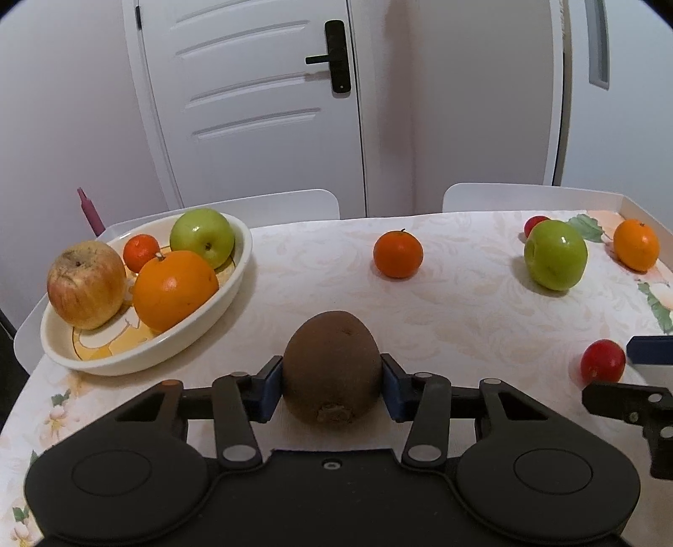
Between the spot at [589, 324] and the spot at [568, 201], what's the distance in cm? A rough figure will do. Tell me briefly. Estimated: 19 cm.
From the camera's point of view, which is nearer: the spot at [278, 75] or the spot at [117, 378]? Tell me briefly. That's the spot at [117, 378].
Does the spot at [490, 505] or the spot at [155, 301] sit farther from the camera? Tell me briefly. The spot at [155, 301] is further away.
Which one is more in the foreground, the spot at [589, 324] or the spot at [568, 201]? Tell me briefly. Should be the spot at [589, 324].
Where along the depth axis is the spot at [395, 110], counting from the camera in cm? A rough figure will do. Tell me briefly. Maybe 97 cm.
